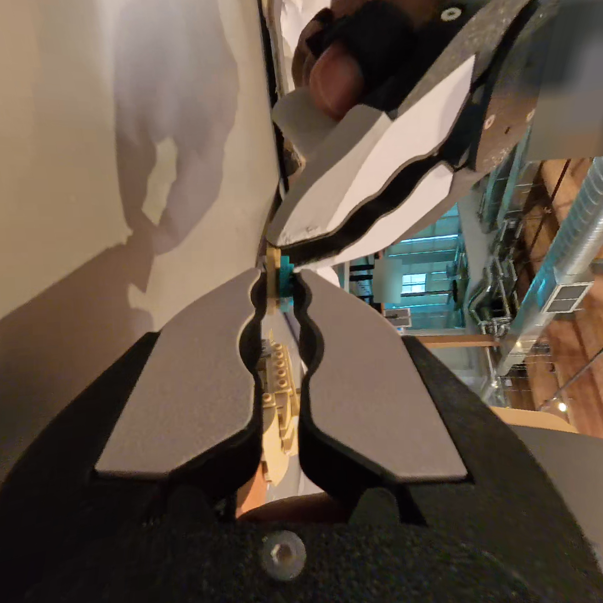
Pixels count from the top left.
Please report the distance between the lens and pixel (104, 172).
13.9 cm, roughly.
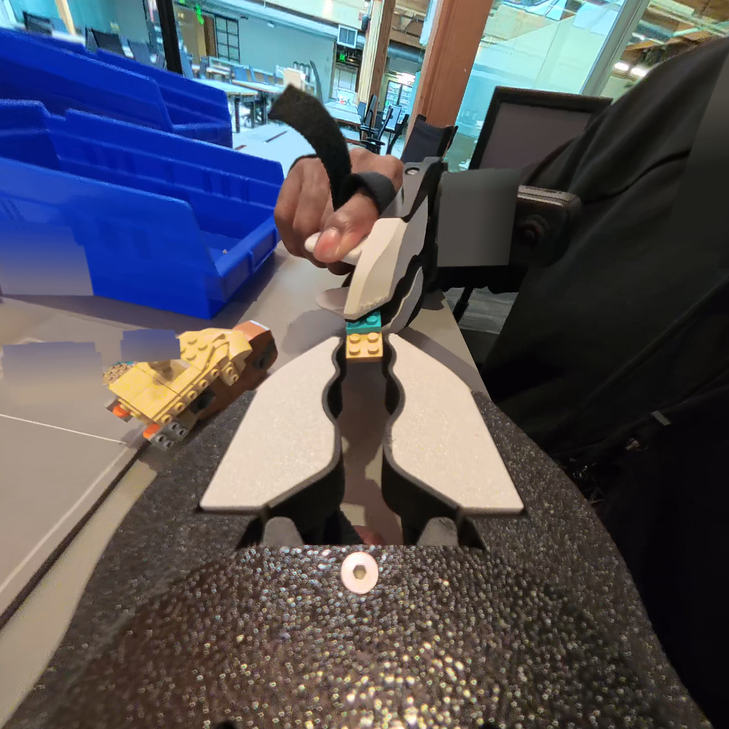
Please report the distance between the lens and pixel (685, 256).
19.2 cm, roughly.
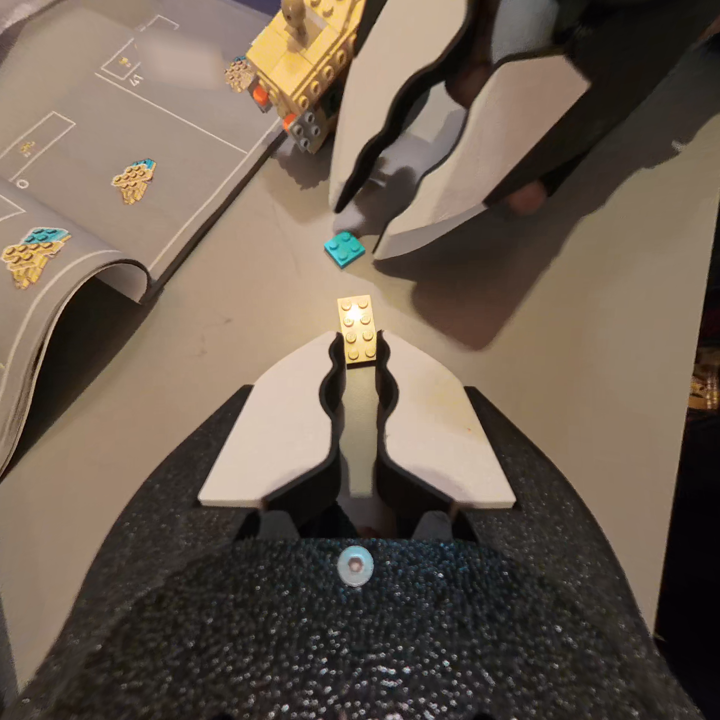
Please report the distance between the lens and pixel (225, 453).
7.2 cm, roughly.
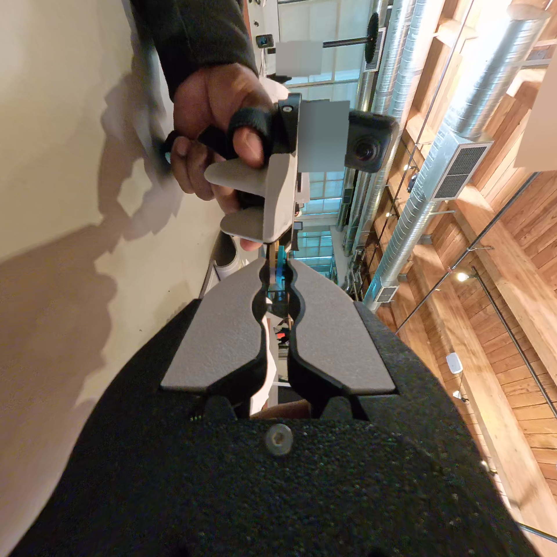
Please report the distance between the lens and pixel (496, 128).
287.2 cm, roughly.
